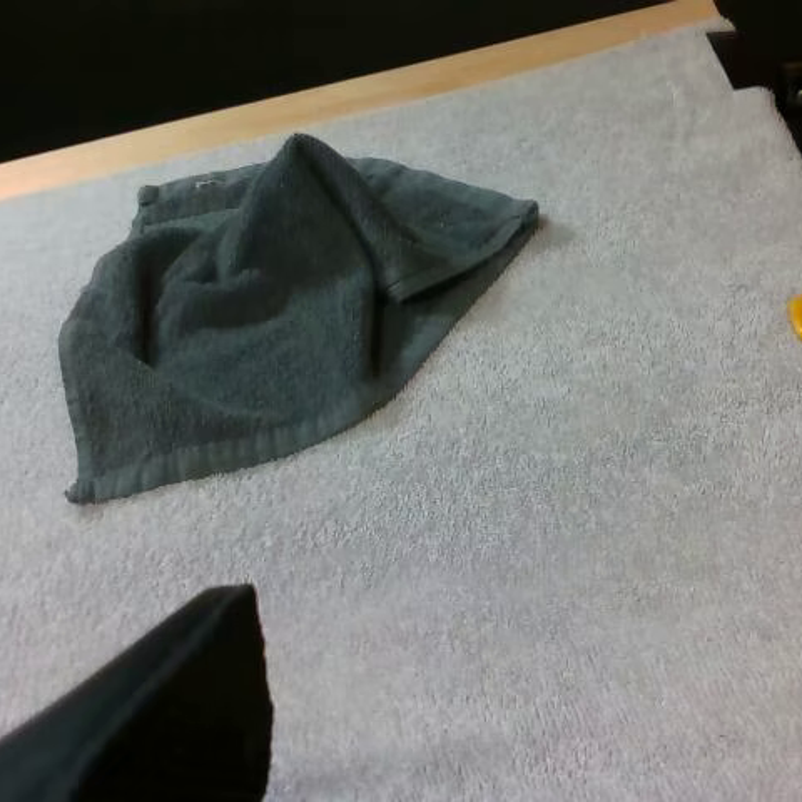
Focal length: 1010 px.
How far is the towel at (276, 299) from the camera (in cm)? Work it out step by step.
Real span ≈ 25.7 cm
Edge pixels: (61, 373), (534, 212)
Span in pixels = sqrt((534 - 61)^2 + (373 - 212)^2) = 500 px
Depth = focal length * real span / span in pixels = 1010 * 25.7 / 500 = 51.9 cm
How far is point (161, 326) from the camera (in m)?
0.546
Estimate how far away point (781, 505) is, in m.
0.400
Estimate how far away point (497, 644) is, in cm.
38.3
